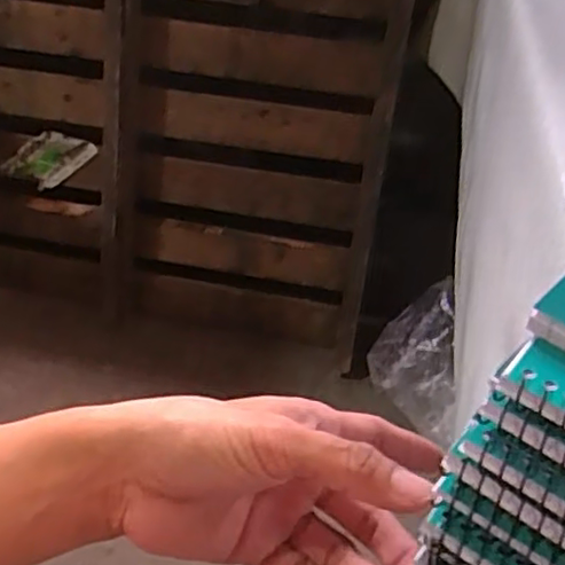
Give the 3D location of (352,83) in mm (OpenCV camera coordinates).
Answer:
(122, -348, 1248)

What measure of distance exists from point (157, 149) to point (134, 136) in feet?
0.162

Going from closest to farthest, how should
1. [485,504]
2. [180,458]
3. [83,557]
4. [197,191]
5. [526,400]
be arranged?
[526,400]
[485,504]
[180,458]
[83,557]
[197,191]

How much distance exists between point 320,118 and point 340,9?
0.193 m

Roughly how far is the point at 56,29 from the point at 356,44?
1.785 feet

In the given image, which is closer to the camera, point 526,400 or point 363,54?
point 526,400

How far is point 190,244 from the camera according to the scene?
144.3 cm

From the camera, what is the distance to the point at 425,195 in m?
1.453

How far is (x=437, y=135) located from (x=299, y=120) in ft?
0.920

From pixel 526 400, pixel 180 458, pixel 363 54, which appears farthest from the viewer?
pixel 363 54

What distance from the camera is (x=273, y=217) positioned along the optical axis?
4.539 ft

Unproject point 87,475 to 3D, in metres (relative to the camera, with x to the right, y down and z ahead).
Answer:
(-0.072, 0.071, 0.265)

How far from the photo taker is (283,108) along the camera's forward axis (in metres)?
1.297

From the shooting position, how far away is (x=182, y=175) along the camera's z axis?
1376mm

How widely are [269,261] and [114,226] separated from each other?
1.065 ft

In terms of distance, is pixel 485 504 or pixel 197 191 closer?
pixel 485 504

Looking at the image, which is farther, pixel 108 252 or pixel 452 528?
pixel 108 252

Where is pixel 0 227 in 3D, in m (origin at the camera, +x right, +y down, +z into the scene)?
(-0.588, -0.115, 1.470)

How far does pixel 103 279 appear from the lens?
4.911ft

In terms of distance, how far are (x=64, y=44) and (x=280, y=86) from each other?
0.404 metres

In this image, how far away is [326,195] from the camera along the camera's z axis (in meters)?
1.361

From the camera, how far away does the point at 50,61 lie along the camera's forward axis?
1306 millimetres

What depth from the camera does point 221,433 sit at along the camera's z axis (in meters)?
0.256
